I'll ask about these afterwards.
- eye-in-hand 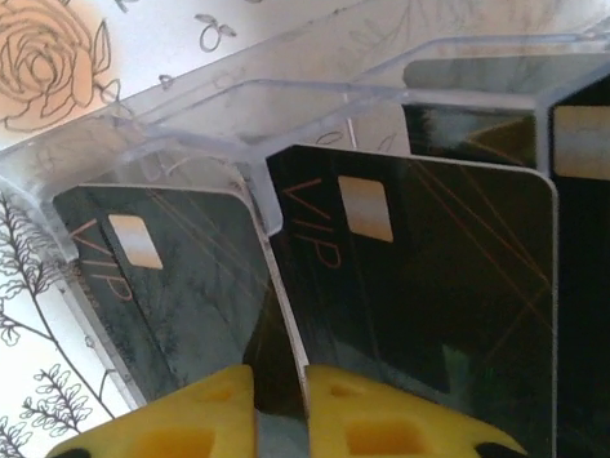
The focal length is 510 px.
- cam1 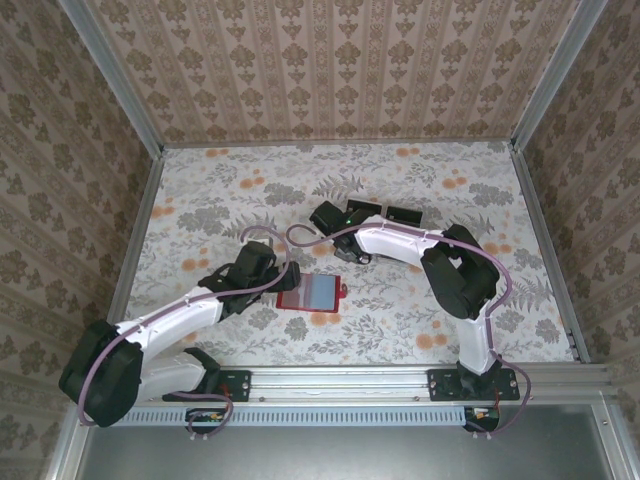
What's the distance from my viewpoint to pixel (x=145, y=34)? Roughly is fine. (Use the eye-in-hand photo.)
It's 10 centimetres away.

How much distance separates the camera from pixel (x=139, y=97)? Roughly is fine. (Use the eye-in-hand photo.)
Approximately 10 centimetres.

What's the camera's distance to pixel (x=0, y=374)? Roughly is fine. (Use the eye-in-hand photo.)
Somewhere near 11 centimetres.

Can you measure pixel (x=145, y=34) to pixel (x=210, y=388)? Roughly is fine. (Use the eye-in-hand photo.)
I'd say 7 centimetres.

